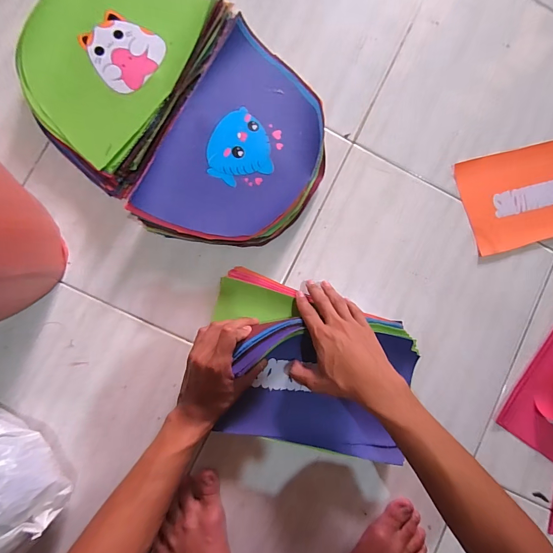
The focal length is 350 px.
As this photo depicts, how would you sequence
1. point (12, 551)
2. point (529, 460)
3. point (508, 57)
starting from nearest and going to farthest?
point (12, 551)
point (529, 460)
point (508, 57)

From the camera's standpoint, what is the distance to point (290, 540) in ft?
1.653

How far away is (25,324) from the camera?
541 millimetres

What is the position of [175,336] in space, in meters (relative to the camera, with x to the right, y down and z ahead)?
(-0.146, 0.092, 0.541)

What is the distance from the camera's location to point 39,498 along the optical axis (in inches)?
17.44

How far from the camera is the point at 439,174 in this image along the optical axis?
56.2 centimetres

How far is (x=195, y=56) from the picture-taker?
52.8 centimetres

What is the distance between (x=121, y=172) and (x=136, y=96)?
4.41 inches

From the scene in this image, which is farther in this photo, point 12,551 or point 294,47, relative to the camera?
point 294,47

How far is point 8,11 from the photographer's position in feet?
1.945

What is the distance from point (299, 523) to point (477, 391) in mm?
346

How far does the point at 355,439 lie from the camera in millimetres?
475

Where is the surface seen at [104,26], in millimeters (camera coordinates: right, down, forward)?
(-233, -346, 540)

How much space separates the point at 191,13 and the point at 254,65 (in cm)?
11.8

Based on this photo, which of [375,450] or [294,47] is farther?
[294,47]

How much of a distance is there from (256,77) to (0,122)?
1.239 ft

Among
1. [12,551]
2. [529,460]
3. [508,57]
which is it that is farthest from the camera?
[508,57]

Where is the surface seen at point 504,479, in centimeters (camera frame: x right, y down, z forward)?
(36.5, 32.4, 50.2)

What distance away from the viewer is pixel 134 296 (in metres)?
0.547

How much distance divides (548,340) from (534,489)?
0.802ft

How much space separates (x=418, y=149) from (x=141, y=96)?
427 mm

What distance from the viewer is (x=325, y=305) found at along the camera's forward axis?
0.467 metres

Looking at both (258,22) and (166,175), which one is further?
(258,22)
